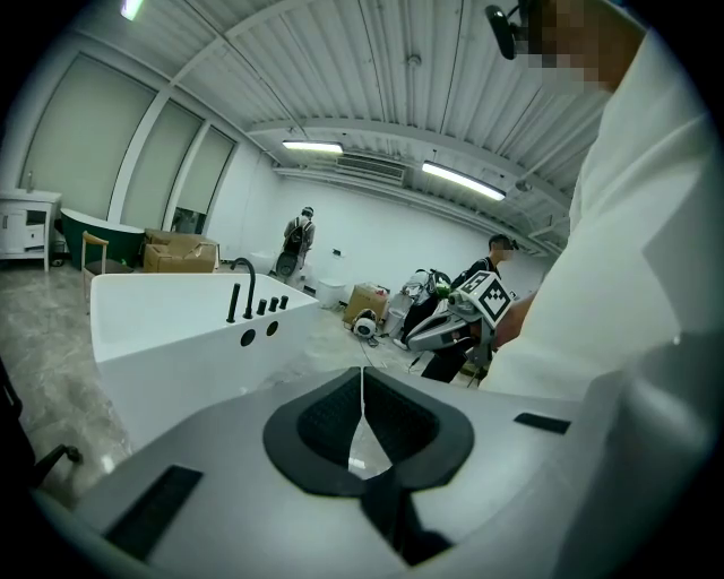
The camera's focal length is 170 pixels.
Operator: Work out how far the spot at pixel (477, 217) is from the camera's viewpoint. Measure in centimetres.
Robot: 269.6 centimetres, roughly.
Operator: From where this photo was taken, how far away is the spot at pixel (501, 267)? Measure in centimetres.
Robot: The depth is 291.6 centimetres.
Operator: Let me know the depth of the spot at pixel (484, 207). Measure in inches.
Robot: The camera is 103.7 inches from the spot at pixel (484, 207).
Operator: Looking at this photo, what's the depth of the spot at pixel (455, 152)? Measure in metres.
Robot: Around 1.552 metres.
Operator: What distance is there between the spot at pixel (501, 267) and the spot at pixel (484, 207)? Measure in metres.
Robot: Roughly 1.258 metres in a straight line.
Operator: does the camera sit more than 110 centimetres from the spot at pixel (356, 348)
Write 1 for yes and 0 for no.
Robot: 1
